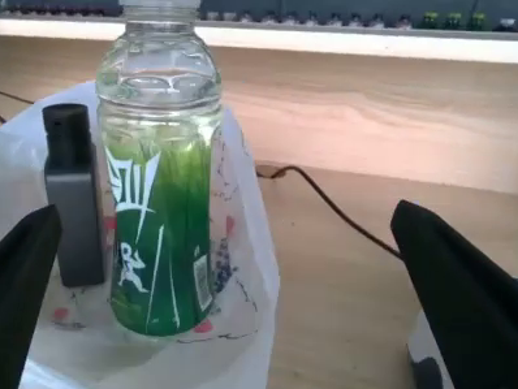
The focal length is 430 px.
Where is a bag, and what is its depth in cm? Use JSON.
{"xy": [195, 372], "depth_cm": 22.5}
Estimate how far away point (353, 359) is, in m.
0.278
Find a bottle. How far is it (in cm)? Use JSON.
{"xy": [158, 78], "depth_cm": 16.0}
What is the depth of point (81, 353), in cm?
26.6
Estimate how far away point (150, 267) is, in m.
0.199
